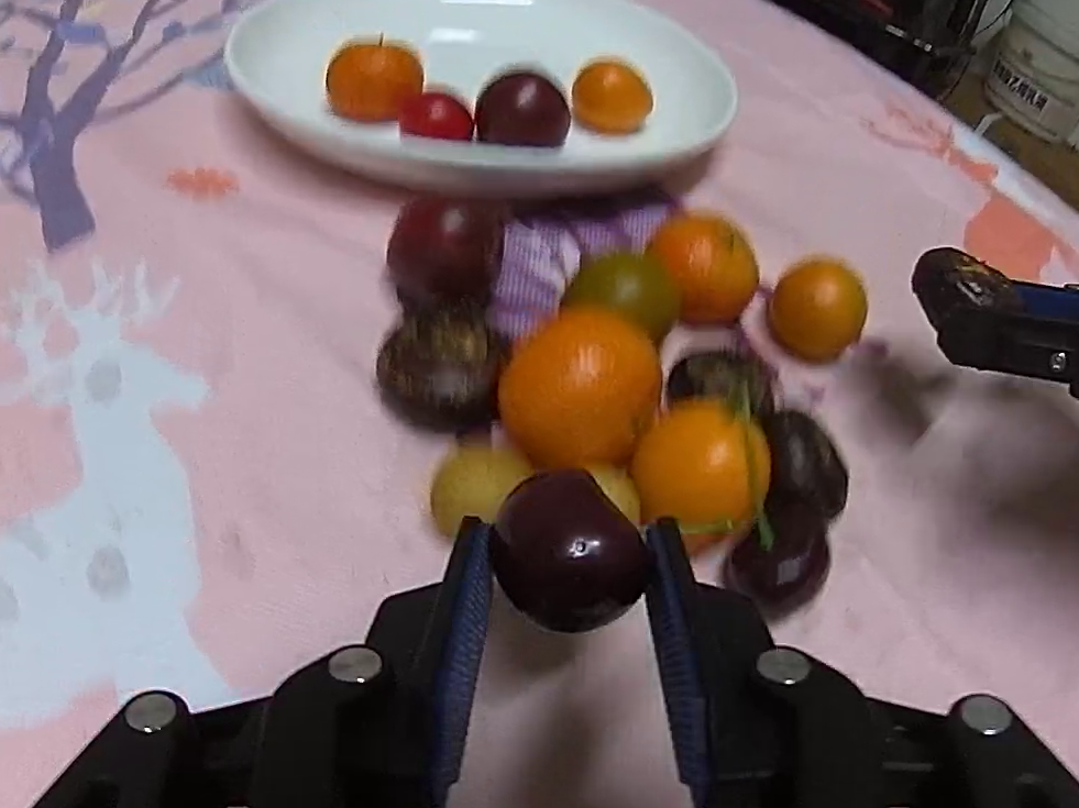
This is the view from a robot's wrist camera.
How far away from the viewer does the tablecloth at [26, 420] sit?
16.0 centimetres
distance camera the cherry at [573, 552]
10.9 centimetres
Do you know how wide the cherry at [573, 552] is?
2.9 centimetres
